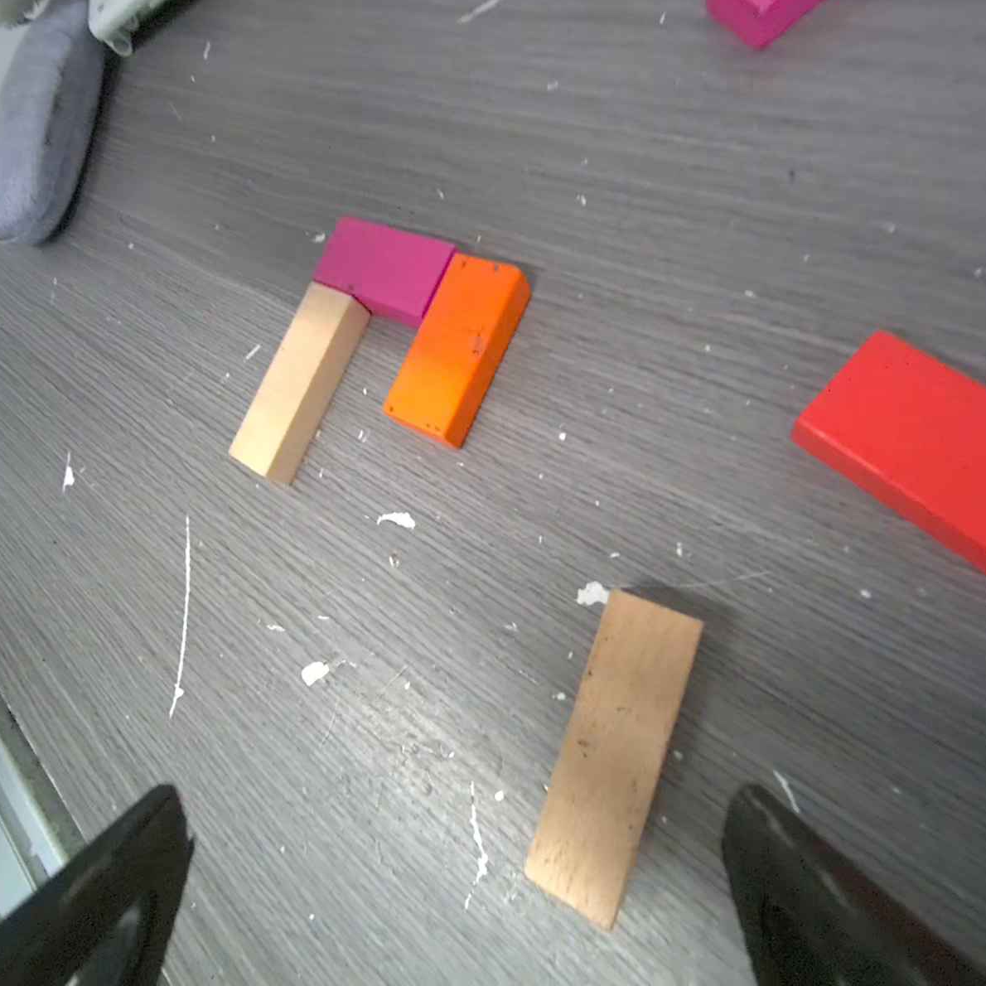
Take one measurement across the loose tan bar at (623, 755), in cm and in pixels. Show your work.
Real size: about 2.5 cm
Opposite edges: (563, 737), (662, 767)
Size in pixels = sqrt((662 - 563)^2 + (767 - 737)^2) = 103 px
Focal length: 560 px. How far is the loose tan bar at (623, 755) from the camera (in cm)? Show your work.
Depth = focal length * real size / size in pixels = 560 * 2.5 / 103 = 13.6 cm
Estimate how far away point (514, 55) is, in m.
0.23
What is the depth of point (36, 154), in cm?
32.8
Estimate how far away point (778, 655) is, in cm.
14.5
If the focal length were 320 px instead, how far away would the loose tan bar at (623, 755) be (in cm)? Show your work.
Depth = focal length * real size / size in pixels = 320 * 2.5 / 103 = 7.8 cm
